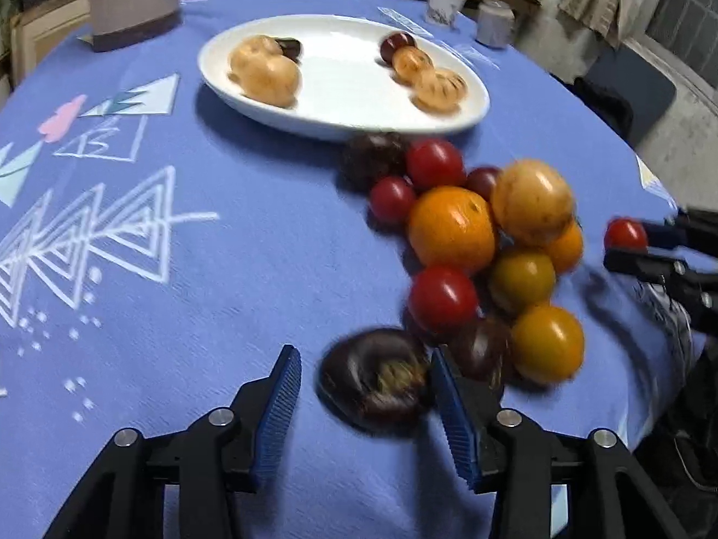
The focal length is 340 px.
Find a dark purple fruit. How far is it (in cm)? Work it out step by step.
Pixel: (372, 375)
Opposite edges: (318, 383), (427, 378)
Span in the image = √((427 − 318)² + (383 − 378)²) = 109 px
True span ≈ 4.0 cm
Distance = focal length × true span / span in the image = 340 × 4.0 / 109 = 12.5 cm
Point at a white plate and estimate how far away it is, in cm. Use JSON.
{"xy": [348, 94], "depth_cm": 25.9}
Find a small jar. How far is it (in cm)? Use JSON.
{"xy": [494, 15], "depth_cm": 43.8}
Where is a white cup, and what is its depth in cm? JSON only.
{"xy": [445, 3], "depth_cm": 46.3}
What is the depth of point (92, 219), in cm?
15.2
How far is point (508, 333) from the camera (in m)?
0.13
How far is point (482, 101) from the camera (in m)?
0.25
